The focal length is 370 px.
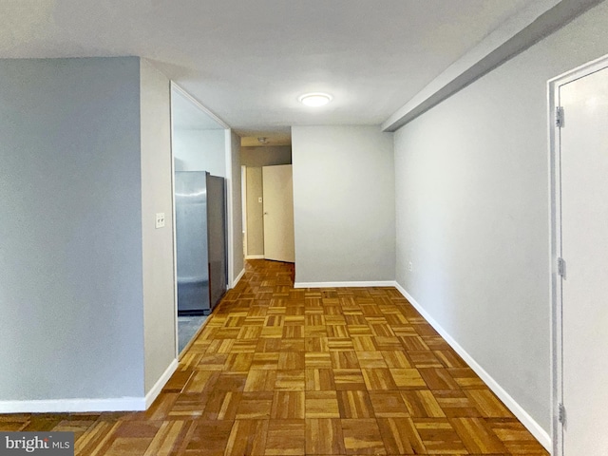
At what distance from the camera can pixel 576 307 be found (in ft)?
5.42

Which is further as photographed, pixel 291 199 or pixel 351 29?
pixel 291 199

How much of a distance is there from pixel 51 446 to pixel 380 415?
181cm

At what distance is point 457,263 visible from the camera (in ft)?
9.94

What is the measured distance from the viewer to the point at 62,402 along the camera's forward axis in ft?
7.55

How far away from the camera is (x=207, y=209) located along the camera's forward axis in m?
4.17

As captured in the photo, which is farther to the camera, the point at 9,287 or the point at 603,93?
the point at 9,287

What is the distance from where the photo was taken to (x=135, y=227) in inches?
91.0

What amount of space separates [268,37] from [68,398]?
2486mm

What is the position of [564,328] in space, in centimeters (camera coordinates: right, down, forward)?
(121, 47, 173)

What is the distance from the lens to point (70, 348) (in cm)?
231

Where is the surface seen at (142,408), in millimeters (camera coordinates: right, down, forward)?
(-1005, 1117, 2309)

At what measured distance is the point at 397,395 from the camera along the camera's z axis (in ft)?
7.91

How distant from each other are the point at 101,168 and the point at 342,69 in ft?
5.79

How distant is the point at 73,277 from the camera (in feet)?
7.56

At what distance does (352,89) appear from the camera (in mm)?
3238

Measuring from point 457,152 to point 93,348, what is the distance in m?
2.96

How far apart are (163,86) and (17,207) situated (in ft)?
4.05

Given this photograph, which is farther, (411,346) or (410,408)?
(411,346)

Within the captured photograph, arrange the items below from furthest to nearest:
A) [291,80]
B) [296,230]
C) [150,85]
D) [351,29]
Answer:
[296,230] > [291,80] > [150,85] > [351,29]

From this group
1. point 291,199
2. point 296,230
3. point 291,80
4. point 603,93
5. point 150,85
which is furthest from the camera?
point 291,199

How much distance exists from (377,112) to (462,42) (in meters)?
2.00

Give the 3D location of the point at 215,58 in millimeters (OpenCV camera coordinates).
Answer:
(-575, -1097, 2408)
